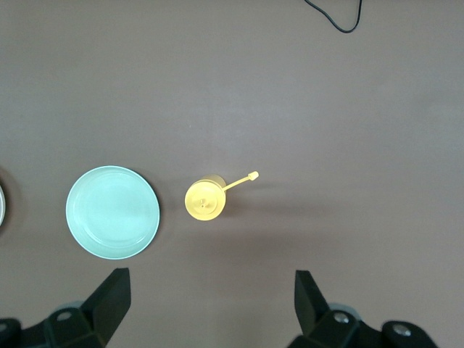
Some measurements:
What's the depth to the mint-green plate? I need it in centimetres.
60.0
Is the mint-green plate more than 40 centimeters in width?
no
